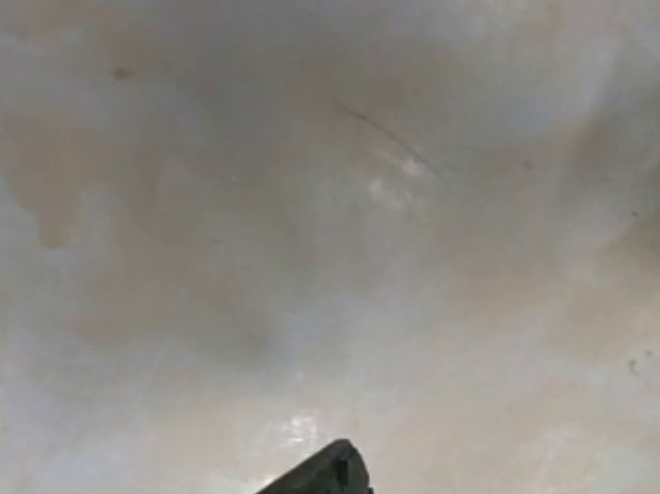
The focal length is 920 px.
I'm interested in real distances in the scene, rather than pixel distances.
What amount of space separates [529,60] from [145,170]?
59mm

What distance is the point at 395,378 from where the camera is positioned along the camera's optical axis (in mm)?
174

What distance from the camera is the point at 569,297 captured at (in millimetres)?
172

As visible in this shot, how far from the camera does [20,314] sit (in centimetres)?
15.1

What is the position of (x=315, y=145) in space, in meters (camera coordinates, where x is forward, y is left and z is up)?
(0.145, 0.001, 0.015)

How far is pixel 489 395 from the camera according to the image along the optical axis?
7.14 inches

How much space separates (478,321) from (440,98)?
4.6cm

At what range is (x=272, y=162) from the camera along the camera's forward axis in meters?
0.145

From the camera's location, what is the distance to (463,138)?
149mm

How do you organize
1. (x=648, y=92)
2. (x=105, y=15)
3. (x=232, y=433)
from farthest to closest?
1. (x=232, y=433)
2. (x=648, y=92)
3. (x=105, y=15)

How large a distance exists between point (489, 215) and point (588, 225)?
2.0cm

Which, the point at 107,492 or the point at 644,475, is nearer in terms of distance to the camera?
the point at 107,492

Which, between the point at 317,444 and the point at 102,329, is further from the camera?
the point at 317,444

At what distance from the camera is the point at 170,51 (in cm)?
13.4

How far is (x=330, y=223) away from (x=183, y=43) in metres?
0.035

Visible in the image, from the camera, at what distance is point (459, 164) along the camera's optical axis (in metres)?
0.151

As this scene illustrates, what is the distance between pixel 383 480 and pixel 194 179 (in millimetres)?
78

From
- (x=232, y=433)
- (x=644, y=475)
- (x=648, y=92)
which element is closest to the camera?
(x=648, y=92)

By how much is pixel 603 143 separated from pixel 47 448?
10.7cm

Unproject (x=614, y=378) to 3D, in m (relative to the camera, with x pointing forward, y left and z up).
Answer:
(0.187, -0.060, -0.028)

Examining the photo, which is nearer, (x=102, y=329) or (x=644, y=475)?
(x=102, y=329)

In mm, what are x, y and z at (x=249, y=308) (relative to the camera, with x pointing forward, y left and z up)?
(159, 12, -10)

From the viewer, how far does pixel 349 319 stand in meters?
0.164
